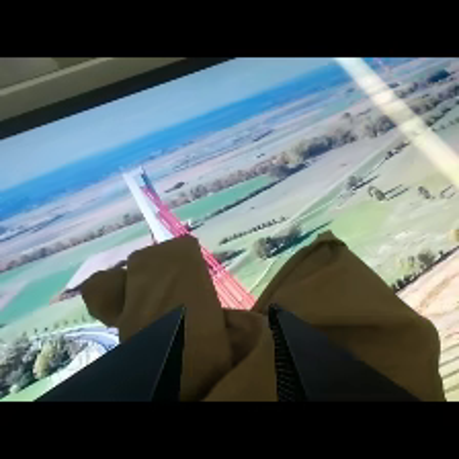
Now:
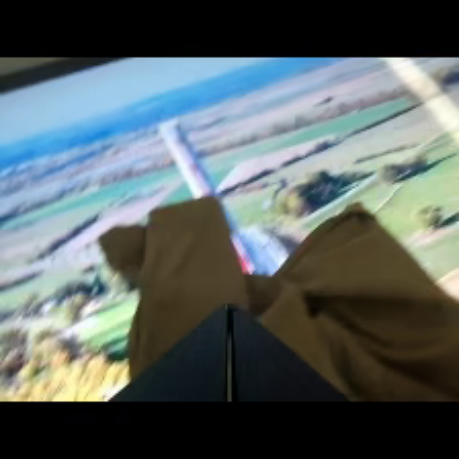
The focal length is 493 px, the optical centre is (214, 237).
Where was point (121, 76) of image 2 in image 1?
[97, 131]
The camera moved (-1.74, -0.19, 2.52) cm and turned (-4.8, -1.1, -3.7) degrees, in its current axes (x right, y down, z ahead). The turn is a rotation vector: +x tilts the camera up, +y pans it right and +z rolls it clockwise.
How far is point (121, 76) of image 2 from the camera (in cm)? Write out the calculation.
In image 1: (97, 131)
Lens distortion: small
Corrected for the turn = (97, 131) rotated by (4.8, 1.1, 3.7) degrees = (113, 80)
Disparity in x = 113 - 121 = -8 px, too small to triangulate
Depth ≈ 72.1 cm
